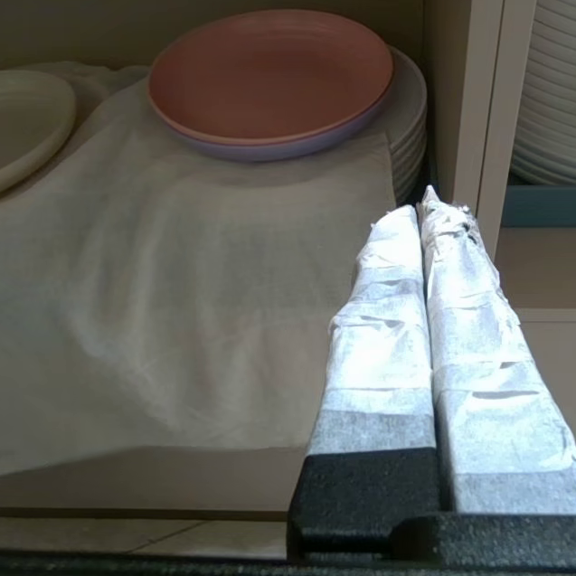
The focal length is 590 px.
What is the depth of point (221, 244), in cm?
40.0
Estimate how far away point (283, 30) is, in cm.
53.7
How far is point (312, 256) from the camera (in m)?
0.401
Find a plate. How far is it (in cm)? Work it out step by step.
Position in the image: (271, 75)
Endpoints: (149, 83), (392, 71)
Size in the image = √((392 - 149)² + (83 - 71)²) = 243 px
Real size ≈ 18.8 cm
Depth = focal length · real size / size in the image = 590 · 18.8 / 243 = 45.6 cm
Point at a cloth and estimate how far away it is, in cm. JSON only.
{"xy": [78, 321], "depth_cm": 39.2}
